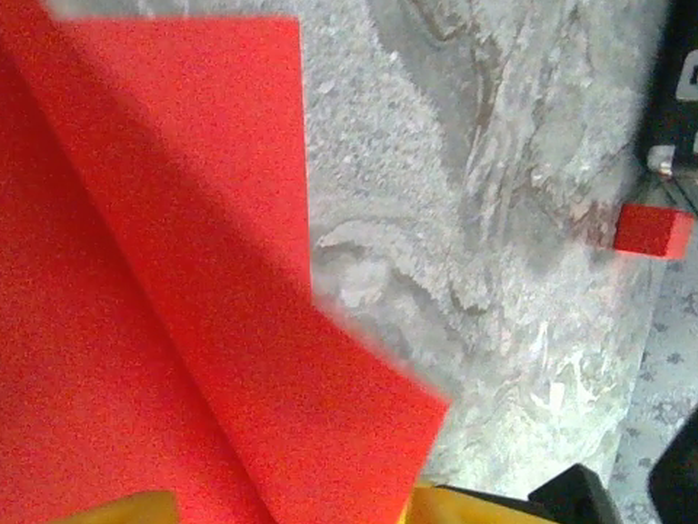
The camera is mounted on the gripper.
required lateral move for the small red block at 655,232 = Right.
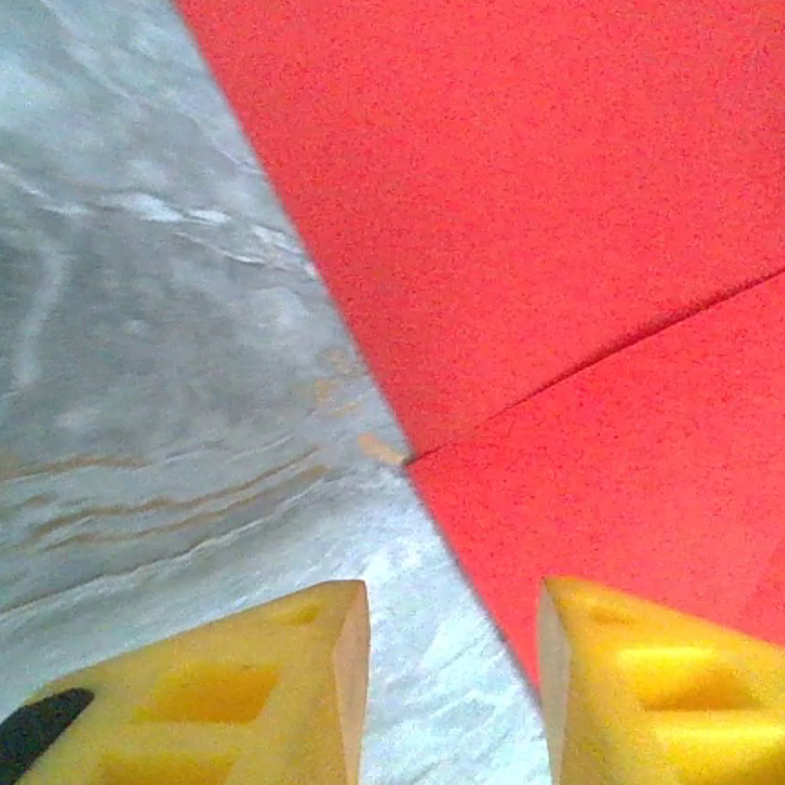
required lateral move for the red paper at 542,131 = Right.
